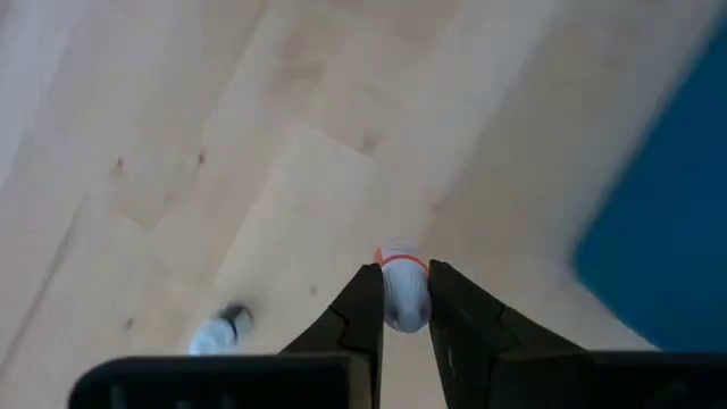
Q: Which is the more distant of point (180,155) and the white-capped food coloring bottle at (404,292)?
A: point (180,155)
Q: I'd like to know the distance between point (40,340) and the white-capped food coloring bottle at (404,292).
A: 26.1 centimeters
Q: Measure how far point (41,175) and point (408,367) are from each other.
A: 25.1 centimeters
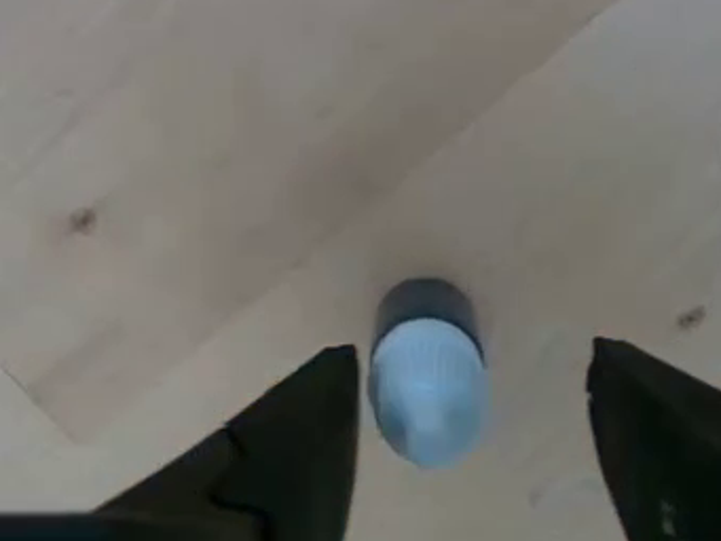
Q: Which is the more distant of point (157,229) and the standing food coloring bottle at (426,372)?
A: point (157,229)
Q: I'd like to know the distance between the standing food coloring bottle at (426,372) and point (121,32).
A: 8.0 centimeters
Q: Measure how far point (223,362) and point (187,444) are from each other.
A: 2.0 centimeters
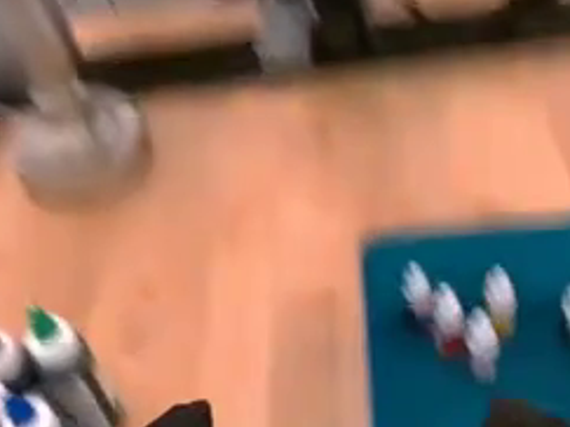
Q: Which is the more distant of point (205,97) and the tray at (538,376)?
A: point (205,97)
Q: I'd like to know the distance between point (205,97) and the tray at (538,376).
A: 42.4 centimeters
Q: Measure how far point (226,19) and point (195,177) are from each other.
A: 23.9 centimeters
